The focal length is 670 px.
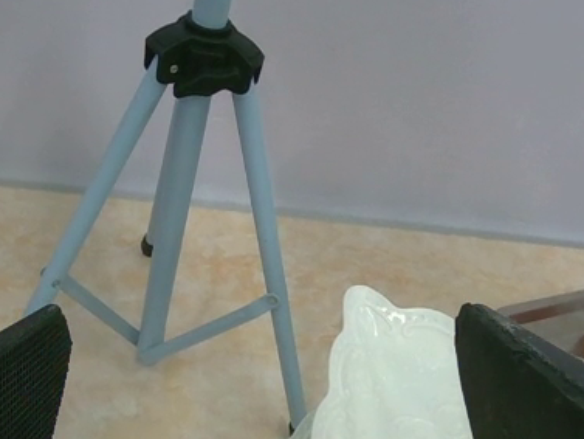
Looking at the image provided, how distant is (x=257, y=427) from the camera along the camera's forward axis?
1.764 ft

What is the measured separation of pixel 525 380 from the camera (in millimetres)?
111

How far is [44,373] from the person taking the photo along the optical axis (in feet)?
0.425

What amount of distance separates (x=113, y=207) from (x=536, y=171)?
0.485m

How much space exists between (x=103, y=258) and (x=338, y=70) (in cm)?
29.8

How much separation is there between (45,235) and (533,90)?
52.5 cm

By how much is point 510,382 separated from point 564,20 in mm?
646

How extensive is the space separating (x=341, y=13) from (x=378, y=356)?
445mm

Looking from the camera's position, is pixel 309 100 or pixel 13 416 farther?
pixel 309 100

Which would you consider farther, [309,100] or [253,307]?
[309,100]

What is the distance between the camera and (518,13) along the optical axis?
665 millimetres

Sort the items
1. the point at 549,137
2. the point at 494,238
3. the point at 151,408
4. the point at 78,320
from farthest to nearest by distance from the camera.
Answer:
the point at 494,238 > the point at 549,137 > the point at 78,320 > the point at 151,408

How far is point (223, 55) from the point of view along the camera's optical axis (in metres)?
0.352

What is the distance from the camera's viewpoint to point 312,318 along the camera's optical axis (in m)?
0.644

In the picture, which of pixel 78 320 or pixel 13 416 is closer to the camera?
pixel 13 416

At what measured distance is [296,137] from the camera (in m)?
0.722

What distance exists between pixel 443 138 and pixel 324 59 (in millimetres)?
172

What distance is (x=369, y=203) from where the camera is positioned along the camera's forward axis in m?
0.795

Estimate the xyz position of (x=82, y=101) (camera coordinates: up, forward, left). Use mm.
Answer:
(116, 652, 206)

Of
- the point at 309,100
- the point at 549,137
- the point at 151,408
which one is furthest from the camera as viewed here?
the point at 549,137

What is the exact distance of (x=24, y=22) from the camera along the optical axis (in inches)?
23.41

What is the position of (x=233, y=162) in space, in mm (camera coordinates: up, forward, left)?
(62, 734, 65)

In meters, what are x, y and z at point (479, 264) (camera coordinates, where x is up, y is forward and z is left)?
(-0.052, 0.775, -0.213)
